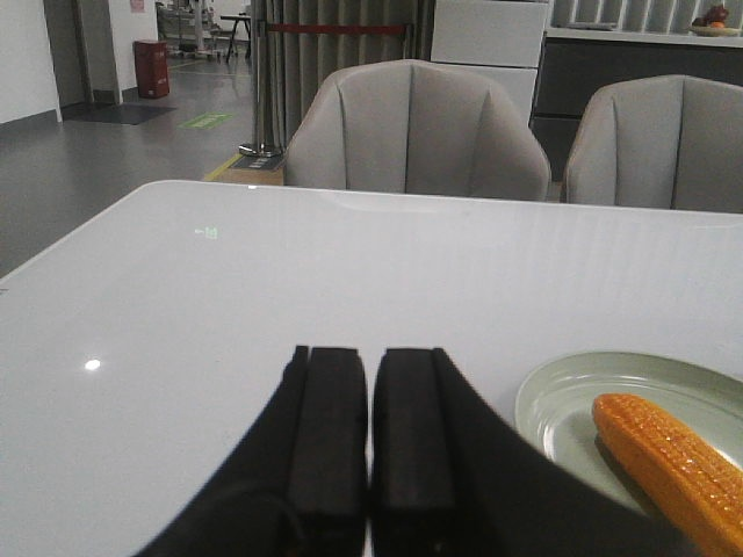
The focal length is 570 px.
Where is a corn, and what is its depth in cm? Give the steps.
Pixel: (692, 484)
Endpoints: (649, 496), (703, 442)
Size in pixels = sqrt((703 - 649)^2 + (496 - 442)^2) = 76 px
Physical size: about 4.2 cm
Distance from the camera = focal length * physical size / size in pixels = 570 * 4.2 / 76 = 31.5 cm
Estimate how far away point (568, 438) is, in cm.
36.8
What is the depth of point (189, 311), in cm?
51.7
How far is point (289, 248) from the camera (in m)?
0.659
